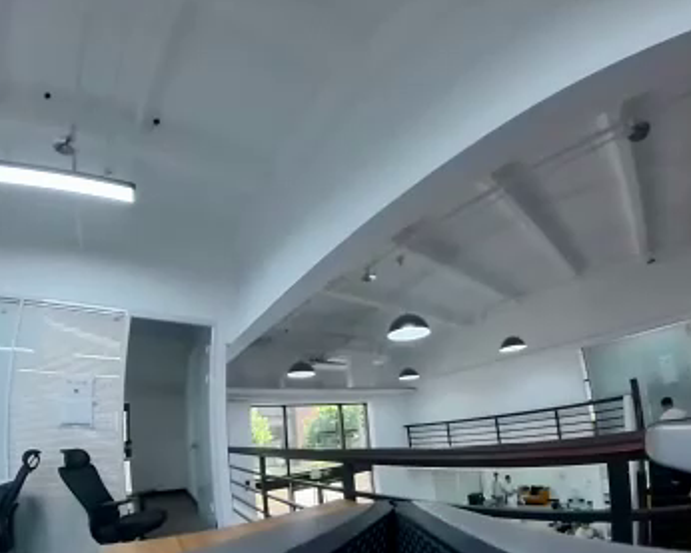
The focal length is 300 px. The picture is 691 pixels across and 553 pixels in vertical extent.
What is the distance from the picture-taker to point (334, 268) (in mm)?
2028

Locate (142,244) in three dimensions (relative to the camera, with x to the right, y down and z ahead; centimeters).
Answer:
(-224.5, -43.8, 319.7)

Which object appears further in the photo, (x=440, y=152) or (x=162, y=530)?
(x=162, y=530)

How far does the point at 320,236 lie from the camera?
81.10 inches

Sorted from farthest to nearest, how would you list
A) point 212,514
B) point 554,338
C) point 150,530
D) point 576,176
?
point 554,338 > point 576,176 > point 212,514 > point 150,530

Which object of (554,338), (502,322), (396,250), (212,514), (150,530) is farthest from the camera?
(502,322)

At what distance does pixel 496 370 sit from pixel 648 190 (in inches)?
189.18

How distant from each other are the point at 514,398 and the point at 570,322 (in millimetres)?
2108

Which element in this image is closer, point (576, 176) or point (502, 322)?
point (576, 176)

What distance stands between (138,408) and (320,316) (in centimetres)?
390.0

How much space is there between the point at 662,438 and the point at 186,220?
13.389 ft

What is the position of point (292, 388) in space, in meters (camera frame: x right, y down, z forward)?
(-1.210, 2.389, 6.276)

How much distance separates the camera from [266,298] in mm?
2628

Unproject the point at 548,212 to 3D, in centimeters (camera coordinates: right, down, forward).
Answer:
(275.8, -102.6, 372.1)

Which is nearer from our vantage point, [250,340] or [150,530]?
[150,530]

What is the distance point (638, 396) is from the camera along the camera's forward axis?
3.895 metres

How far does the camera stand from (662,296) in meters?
3.970

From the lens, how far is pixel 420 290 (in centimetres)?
542.4

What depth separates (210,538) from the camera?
739 millimetres

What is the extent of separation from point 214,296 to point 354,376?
3.694 m

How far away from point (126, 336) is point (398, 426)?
6742mm

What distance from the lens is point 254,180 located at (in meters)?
3.292

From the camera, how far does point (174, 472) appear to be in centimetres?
455.2
